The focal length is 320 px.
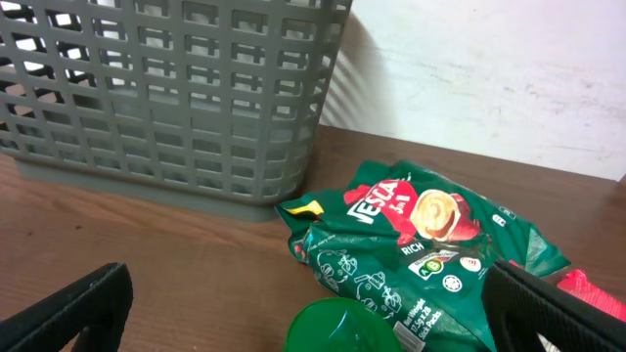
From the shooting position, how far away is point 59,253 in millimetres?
288

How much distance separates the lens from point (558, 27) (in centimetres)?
48.9

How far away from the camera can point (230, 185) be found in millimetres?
322

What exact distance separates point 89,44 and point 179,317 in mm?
226

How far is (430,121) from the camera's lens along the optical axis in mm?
596

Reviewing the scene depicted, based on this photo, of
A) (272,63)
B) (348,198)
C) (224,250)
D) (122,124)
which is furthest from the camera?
(348,198)

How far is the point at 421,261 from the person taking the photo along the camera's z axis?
0.25 metres

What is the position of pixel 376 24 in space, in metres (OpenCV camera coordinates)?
(0.108, -0.246, 0.519)

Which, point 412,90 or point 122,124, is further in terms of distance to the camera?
point 412,90

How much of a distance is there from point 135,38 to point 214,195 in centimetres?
16.2

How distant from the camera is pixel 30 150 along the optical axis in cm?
32.1

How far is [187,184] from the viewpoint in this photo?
12.74 inches

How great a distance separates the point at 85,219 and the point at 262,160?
0.656ft

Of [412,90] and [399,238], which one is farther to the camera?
[412,90]

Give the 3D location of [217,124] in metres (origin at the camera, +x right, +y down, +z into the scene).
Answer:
(-0.084, -0.045, 0.288)

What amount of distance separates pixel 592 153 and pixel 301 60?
0.64m

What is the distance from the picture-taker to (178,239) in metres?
0.32

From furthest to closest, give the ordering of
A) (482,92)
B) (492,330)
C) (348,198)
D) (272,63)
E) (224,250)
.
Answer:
(482,92)
(348,198)
(224,250)
(272,63)
(492,330)

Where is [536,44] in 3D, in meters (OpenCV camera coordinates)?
(0.364, -0.209, 0.504)

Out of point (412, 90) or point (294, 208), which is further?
point (412, 90)

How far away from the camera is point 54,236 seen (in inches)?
11.98

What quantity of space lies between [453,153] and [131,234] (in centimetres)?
54.5

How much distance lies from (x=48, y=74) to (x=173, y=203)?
164 millimetres
